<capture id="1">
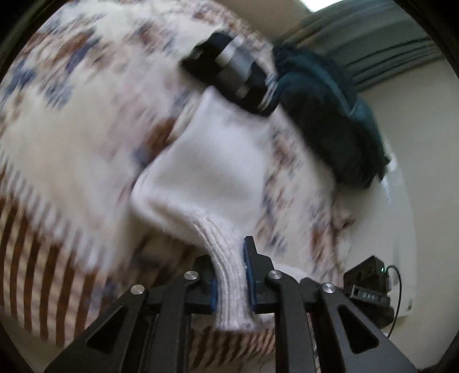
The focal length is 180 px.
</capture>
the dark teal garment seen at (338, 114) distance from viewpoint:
0.557 meters
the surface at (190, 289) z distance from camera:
0.074 meters
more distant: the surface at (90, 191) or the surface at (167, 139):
The surface at (167, 139)
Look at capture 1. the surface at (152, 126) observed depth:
0.216 meters
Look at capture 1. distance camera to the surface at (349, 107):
0.561 meters
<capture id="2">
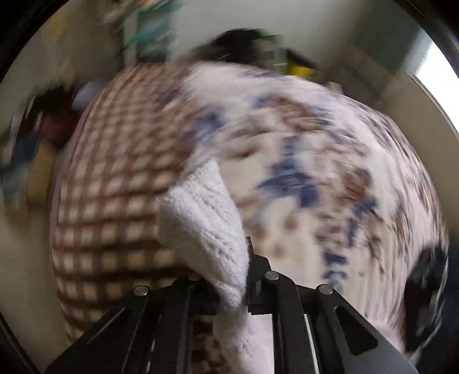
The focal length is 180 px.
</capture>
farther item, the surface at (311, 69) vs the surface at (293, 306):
The surface at (311, 69)
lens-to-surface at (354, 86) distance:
1.006 meters
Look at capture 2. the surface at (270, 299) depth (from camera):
0.063 meters
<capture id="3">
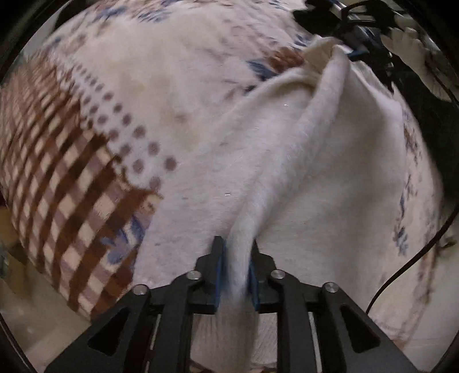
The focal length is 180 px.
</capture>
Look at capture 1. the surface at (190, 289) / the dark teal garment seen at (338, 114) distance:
0.751 meters
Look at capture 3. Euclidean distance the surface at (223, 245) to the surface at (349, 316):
0.080 meters
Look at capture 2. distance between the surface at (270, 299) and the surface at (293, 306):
0.014 meters
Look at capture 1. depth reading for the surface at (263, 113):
0.415 meters
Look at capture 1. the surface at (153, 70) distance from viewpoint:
0.229 meters
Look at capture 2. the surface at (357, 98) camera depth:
1.035 meters
